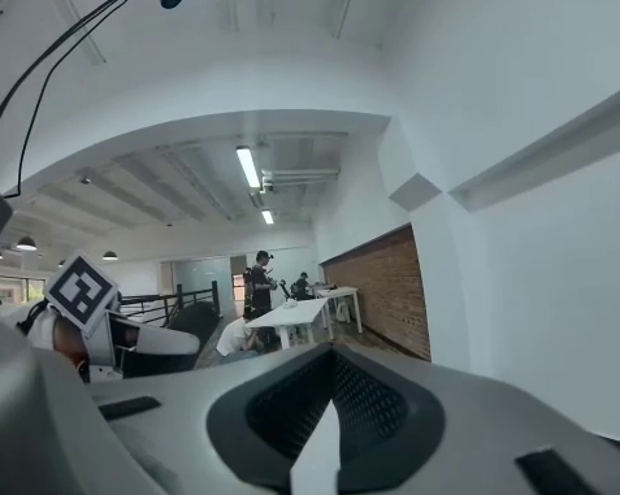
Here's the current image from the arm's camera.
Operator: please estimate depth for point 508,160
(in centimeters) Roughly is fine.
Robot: 58 cm
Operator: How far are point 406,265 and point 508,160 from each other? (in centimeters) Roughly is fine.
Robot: 131 cm
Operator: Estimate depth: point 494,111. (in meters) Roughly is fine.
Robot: 0.54 m
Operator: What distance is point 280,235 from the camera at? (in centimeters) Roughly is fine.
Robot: 565 cm
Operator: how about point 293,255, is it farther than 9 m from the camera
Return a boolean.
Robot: false
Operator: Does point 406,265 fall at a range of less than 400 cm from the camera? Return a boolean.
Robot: true
